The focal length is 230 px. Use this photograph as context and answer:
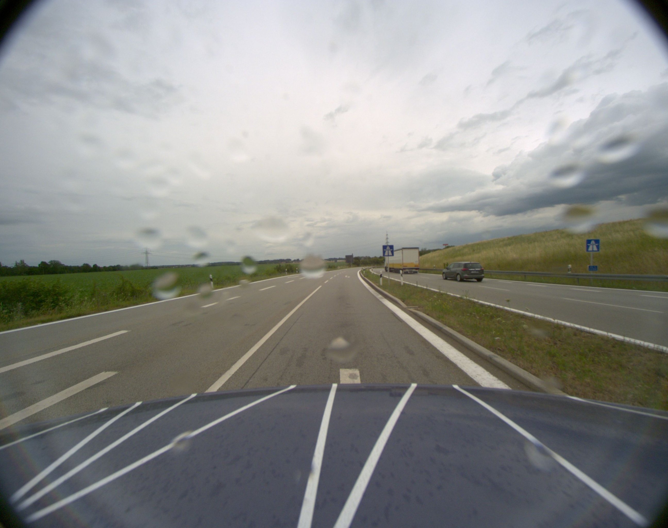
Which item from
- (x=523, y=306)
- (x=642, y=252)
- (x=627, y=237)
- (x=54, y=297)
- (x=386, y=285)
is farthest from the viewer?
(x=627, y=237)

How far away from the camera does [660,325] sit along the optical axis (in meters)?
5.69

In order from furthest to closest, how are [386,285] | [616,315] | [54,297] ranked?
[386,285]
[54,297]
[616,315]

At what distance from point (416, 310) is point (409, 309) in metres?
0.25

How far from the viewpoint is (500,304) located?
8.92 m

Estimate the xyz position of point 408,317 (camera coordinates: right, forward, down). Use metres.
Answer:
(2.23, 7.10, 1.54)

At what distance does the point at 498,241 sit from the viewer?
48.0 meters

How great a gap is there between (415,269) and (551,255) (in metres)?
15.1

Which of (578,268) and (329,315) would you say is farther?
(578,268)

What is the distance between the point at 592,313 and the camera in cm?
709

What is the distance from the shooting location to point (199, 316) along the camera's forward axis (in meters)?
7.68

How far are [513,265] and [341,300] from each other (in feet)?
84.6

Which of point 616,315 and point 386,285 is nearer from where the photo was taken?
point 616,315

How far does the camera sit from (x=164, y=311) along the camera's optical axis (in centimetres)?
923

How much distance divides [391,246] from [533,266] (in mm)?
17525

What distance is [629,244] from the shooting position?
22.6 m

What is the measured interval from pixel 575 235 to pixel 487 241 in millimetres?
19054

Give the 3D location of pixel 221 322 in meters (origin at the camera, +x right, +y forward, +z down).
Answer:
(-3.37, 6.94, 1.64)

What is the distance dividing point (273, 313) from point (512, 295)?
36.6ft

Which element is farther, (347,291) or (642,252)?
(642,252)

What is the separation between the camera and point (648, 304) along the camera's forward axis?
862cm

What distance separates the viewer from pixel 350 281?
22949 millimetres

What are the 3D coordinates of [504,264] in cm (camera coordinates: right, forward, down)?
(2048, 2841, -28)
